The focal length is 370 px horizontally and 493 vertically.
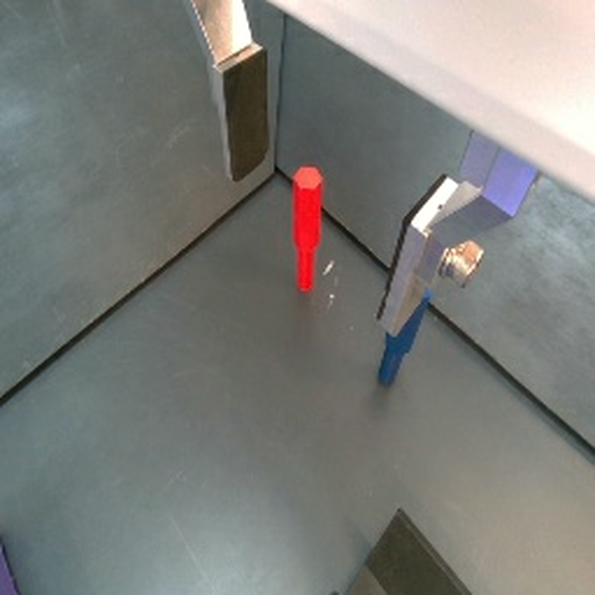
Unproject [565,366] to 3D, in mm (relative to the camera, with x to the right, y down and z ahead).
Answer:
(223, 40, 292)

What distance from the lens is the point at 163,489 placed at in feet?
0.907

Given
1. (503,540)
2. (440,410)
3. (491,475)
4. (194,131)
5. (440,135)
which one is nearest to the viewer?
(503,540)

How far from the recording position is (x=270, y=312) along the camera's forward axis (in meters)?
0.352

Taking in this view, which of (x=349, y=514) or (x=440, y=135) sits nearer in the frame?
(x=349, y=514)

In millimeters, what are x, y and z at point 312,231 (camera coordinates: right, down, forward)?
(19, -44, 311)

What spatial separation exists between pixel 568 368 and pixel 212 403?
0.292 metres

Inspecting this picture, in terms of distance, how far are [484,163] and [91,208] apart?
338 millimetres

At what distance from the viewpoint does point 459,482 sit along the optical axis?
0.279 m

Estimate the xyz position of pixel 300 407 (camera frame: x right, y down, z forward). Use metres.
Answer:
(0.009, 0.068, 0.307)

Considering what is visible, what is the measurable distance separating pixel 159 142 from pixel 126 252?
8.9 centimetres

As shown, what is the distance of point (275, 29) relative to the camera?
0.427 meters

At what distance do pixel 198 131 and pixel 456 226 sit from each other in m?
0.341

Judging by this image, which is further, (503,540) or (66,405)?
(66,405)

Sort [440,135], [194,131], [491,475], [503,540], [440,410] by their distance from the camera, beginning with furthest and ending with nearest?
[194,131], [440,135], [440,410], [491,475], [503,540]

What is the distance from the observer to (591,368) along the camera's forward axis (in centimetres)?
28.4

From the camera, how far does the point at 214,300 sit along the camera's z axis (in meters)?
0.358

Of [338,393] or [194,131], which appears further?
[194,131]

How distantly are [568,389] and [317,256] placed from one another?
0.235 metres

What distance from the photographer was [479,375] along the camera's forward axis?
32.2 cm

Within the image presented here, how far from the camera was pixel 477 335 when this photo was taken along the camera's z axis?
32.4 cm

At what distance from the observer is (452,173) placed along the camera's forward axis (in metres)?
0.336

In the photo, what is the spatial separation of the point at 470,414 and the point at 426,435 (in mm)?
43
